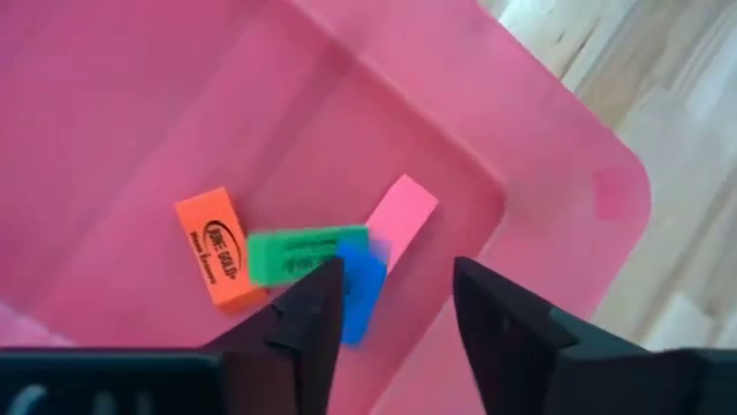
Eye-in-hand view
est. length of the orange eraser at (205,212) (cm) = 4.9
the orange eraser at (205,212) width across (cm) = 2.0
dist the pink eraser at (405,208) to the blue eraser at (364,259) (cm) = 3.1
